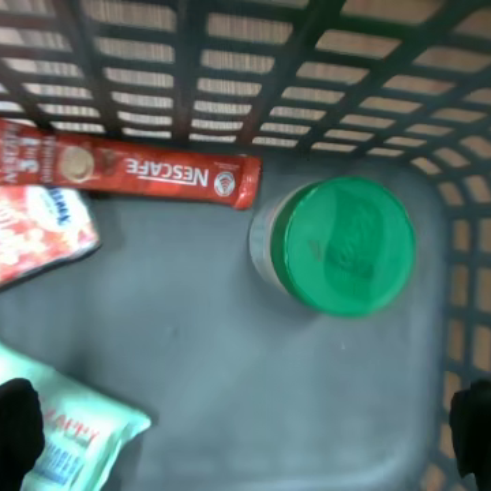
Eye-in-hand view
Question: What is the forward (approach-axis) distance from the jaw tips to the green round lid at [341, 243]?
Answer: Something like 4.5 in.

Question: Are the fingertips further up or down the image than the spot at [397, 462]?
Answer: The fingertips are further up in the image.

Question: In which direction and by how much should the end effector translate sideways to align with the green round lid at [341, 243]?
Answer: Approximately 1.6 in right.

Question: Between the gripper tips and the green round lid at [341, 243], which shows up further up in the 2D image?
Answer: The green round lid at [341, 243] is further up in the 2D image.

